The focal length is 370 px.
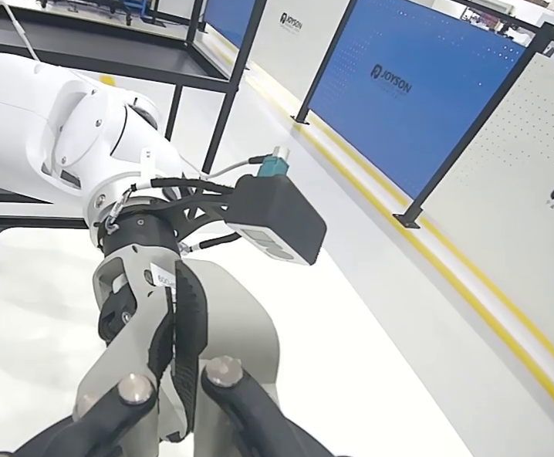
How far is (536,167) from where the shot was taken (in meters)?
1.46

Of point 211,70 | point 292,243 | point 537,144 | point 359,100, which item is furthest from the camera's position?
point 359,100

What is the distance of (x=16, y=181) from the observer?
11.46 inches

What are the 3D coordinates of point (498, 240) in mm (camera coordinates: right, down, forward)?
(808, 43, 1557)

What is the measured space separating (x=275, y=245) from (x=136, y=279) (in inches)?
3.44

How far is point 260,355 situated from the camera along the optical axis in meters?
0.10

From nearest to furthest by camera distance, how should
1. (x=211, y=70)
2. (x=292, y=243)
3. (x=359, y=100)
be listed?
(x=292, y=243), (x=211, y=70), (x=359, y=100)

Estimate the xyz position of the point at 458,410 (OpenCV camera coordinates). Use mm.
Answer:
(546, 544, 1220)

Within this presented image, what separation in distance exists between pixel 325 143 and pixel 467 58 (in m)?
0.65

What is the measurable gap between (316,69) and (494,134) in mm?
854

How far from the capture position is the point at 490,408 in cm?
128.4

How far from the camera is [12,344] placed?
1.114 feet

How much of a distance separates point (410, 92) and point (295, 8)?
755 millimetres

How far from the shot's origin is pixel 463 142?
1602 mm

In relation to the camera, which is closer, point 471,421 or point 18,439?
point 18,439

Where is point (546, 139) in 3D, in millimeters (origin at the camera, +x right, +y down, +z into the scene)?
(892, -297, 1432)

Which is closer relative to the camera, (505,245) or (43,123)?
(43,123)

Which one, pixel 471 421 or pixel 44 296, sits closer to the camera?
pixel 44 296

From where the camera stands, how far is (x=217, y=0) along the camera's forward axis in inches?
86.27

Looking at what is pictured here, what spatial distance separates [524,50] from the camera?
1469 mm

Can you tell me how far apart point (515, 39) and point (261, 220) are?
172.9cm

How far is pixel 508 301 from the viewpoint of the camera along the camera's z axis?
155.8cm

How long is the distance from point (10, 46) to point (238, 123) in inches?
51.92
